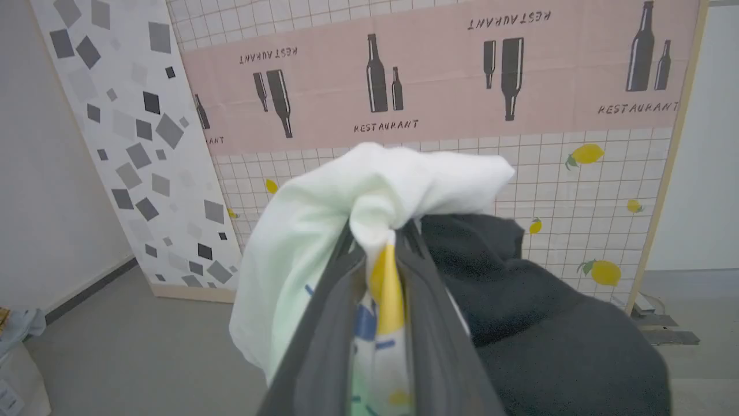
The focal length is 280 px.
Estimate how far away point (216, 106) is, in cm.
83.6
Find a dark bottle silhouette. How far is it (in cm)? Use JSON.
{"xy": [511, 55], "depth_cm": 64.8}
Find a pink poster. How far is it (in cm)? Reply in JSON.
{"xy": [481, 68], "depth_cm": 67.0}
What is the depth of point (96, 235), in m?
1.376
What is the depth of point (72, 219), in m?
1.275
